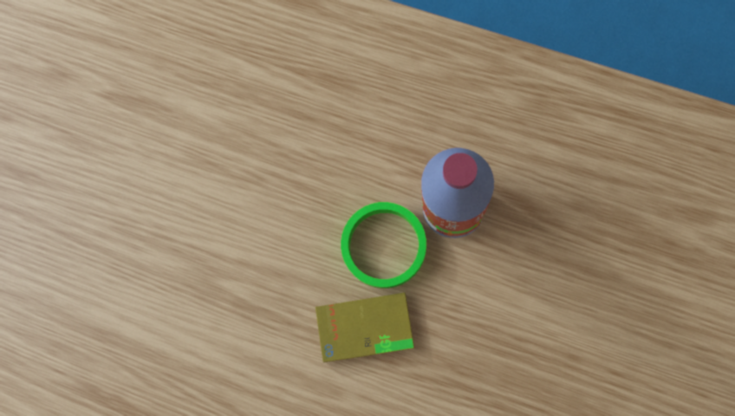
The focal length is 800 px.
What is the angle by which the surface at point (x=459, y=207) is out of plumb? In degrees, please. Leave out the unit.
30
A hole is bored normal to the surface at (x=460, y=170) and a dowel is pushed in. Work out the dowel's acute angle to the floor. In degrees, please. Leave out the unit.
90
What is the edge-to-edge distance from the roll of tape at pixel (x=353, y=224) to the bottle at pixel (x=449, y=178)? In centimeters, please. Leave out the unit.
0.8
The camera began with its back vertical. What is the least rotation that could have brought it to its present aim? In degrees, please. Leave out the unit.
79
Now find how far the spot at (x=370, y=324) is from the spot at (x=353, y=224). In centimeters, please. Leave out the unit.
10.8
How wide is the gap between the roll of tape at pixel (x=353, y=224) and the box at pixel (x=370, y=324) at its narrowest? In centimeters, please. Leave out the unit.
0.8
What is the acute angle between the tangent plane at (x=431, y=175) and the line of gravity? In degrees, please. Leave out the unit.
30
